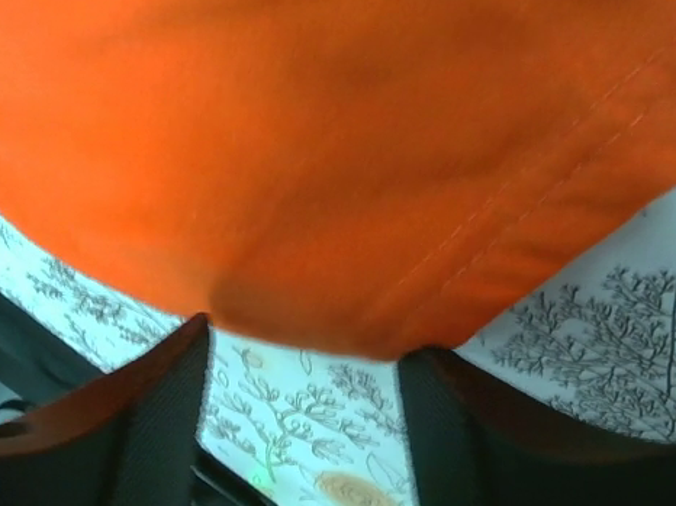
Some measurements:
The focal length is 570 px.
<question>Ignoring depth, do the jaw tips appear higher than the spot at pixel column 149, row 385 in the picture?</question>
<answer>Yes</answer>
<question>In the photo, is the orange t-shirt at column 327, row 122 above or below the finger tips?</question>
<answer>Above</answer>
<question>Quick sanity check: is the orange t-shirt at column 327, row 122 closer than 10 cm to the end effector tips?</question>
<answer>Yes</answer>
